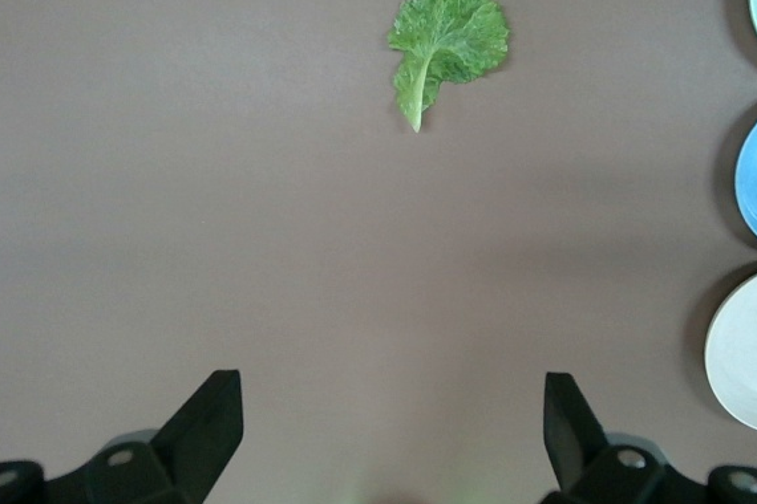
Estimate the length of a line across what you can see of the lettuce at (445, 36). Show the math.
Actual size ≈ 13.7 cm
Edges: (393, 80), (491, 0)
Size in the image = √((491 − 393)² + (80 − 0)²) = 127 px
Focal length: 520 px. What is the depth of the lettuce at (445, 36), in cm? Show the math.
Distance from the camera = focal length × actual size / size in the image = 520 × 13.7 / 127 = 56.1 cm
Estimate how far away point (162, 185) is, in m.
0.626
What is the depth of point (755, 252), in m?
0.616
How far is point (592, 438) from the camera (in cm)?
11.5
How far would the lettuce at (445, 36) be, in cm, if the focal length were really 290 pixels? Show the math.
Distance from the camera = focal length × actual size / size in the image = 290 × 13.7 / 127 = 31.3 cm
